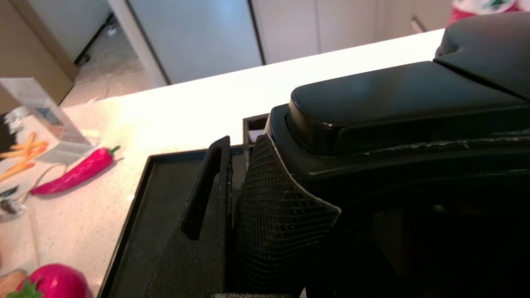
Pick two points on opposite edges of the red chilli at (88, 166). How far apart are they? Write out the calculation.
True size ~ 15.0 cm
Edges: (43, 194), (119, 148)
Size in the image = sqrt((119 - 43)**2 + (194 - 148)**2) = 89 px
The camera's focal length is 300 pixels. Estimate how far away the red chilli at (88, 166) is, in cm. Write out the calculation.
Depth = focal length * true size / size in the image = 300 * 15.0 / 89 = 50.6 cm
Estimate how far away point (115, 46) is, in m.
3.142
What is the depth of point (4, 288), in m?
0.385
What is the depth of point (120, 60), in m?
2.911
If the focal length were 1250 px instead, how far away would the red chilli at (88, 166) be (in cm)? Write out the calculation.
Depth = focal length * true size / size in the image = 1250 * 15.0 / 89 = 210.7 cm
